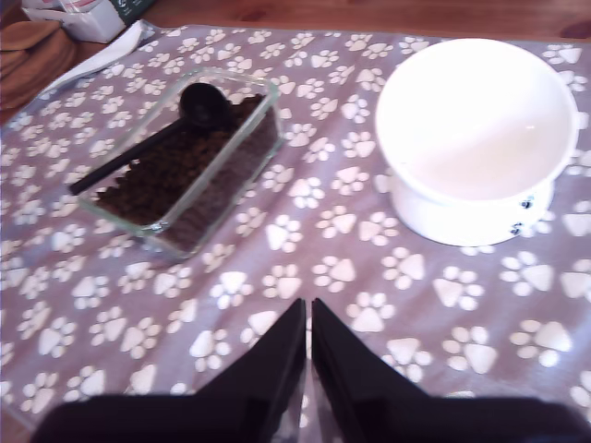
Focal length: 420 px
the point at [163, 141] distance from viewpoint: 15.9in
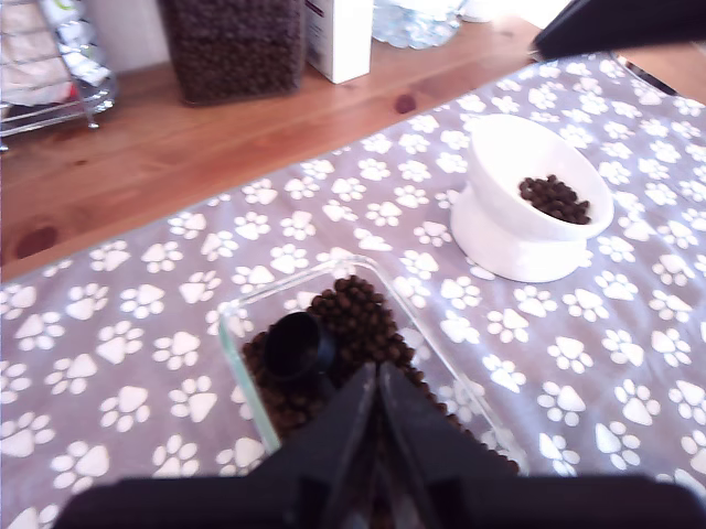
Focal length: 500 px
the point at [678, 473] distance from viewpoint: 12.7in
